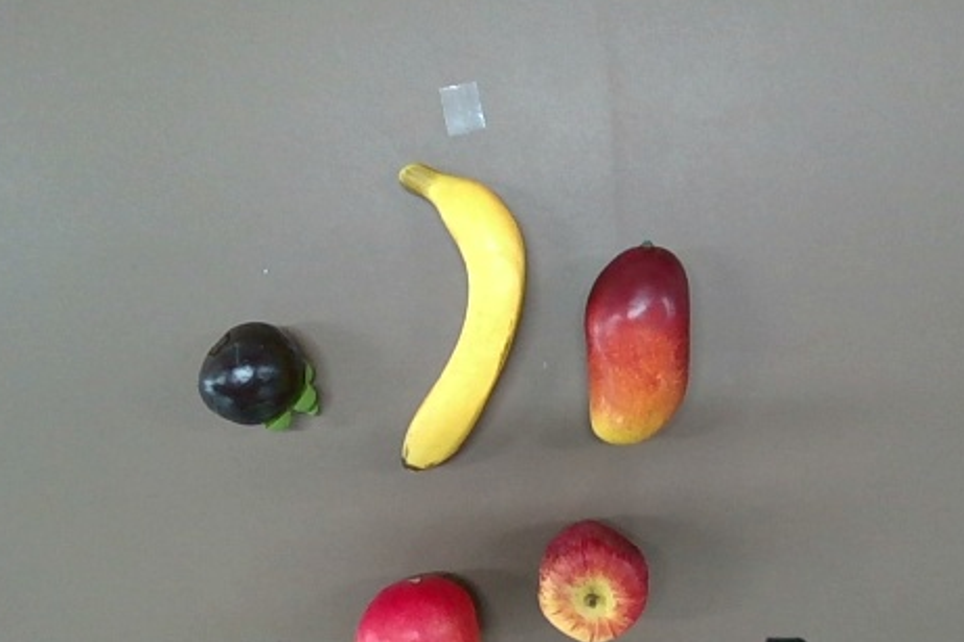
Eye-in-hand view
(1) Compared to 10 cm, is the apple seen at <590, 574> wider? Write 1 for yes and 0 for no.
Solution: 0
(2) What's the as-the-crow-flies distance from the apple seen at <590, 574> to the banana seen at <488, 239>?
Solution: The distance is about 20.9 cm.
